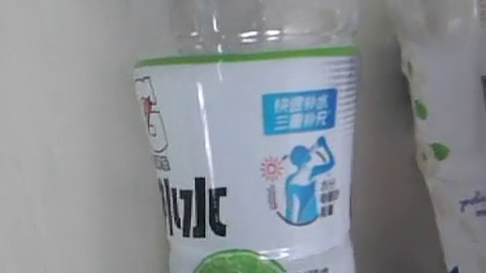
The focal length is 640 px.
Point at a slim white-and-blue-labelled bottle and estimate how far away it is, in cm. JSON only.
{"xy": [243, 3], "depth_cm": 17.1}
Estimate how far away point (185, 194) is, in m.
0.183
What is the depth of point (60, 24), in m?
0.207
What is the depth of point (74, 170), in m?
0.215
